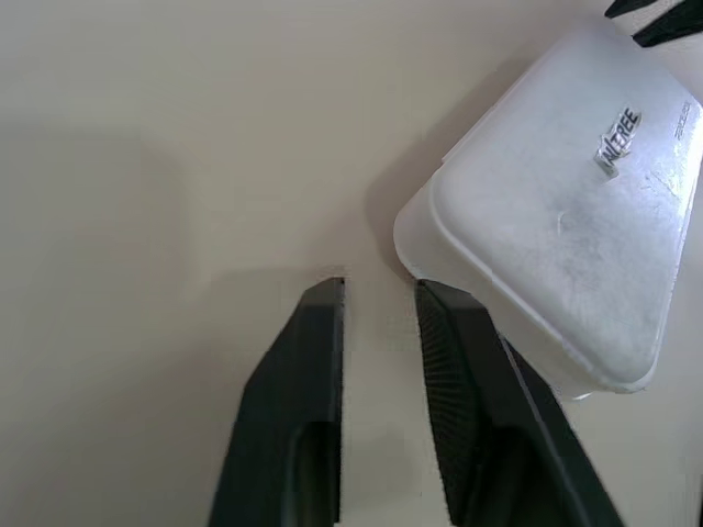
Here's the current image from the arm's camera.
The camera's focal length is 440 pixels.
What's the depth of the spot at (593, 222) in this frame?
The image puts the spot at (593, 222) at a depth of 13 cm.
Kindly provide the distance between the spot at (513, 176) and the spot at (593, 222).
distance from the spot at (513, 176) to the spot at (593, 222) is roughly 3 cm
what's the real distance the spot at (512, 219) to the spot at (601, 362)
Going straight from the spot at (512, 219) to the spot at (601, 362) covers 4 cm.
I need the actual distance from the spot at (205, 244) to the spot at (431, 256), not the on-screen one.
Taking depth into account, the spot at (205, 244) and the spot at (431, 256) are 6 cm apart.
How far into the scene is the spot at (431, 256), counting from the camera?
From where the picture was taken, the spot at (431, 256) is about 12 cm away.
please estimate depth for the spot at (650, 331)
Looking through the camera, the spot at (650, 331) is about 12 cm away.
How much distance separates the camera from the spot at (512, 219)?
From where the picture was taken, the spot at (512, 219) is about 12 cm away.
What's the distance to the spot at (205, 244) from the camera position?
The distance from the camera to the spot at (205, 244) is 11 cm.
